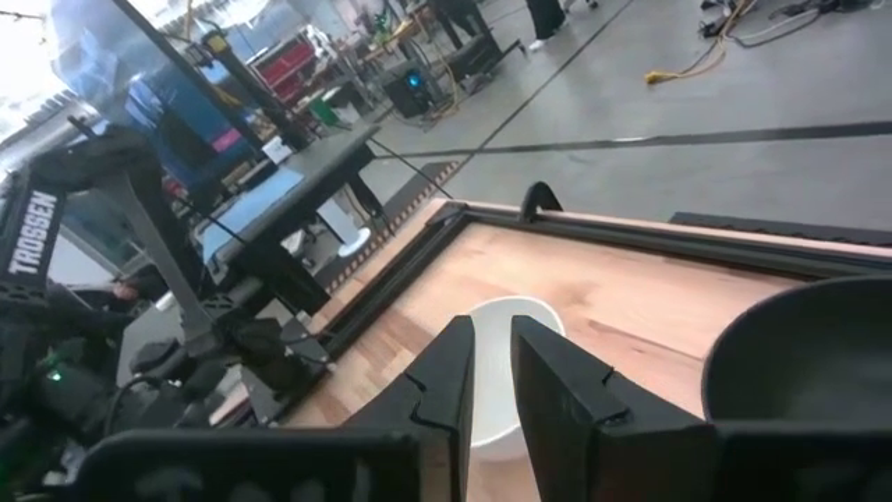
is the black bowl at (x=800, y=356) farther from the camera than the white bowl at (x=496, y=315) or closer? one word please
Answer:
Closer.
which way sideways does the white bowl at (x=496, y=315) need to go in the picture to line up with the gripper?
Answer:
Left.
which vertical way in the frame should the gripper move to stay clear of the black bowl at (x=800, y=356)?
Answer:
Up.
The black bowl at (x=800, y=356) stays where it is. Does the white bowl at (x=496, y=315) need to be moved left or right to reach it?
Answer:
Right.
